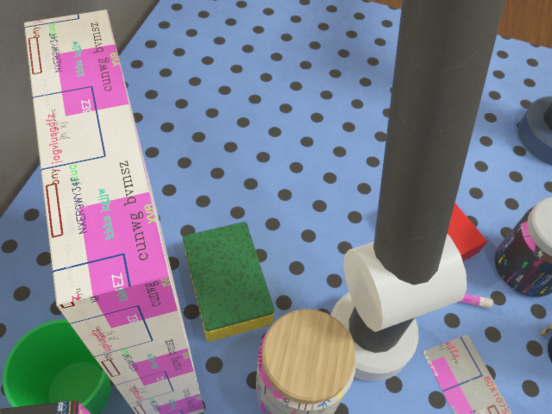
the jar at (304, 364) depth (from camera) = 445 mm.
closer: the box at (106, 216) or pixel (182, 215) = The box at (106, 216).
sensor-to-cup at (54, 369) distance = 534 mm.
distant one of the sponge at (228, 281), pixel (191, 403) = The sponge at (228, 281).
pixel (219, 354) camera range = 562 mm.
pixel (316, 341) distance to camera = 455 mm.
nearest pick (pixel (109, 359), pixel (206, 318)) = Pixel (109, 359).
